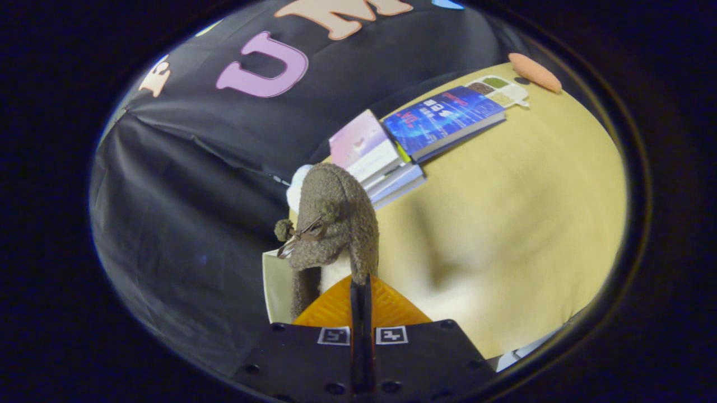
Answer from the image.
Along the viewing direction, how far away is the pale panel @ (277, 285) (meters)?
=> 0.356 meters.
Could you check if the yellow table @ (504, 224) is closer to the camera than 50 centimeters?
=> Yes.
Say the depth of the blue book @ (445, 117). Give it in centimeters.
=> 32.8 centimeters.
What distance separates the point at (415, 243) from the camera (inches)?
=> 13.8 inches.
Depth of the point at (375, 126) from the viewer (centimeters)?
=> 40.3 centimeters.
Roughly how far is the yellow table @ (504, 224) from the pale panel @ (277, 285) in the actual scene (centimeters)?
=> 48.6 centimeters.
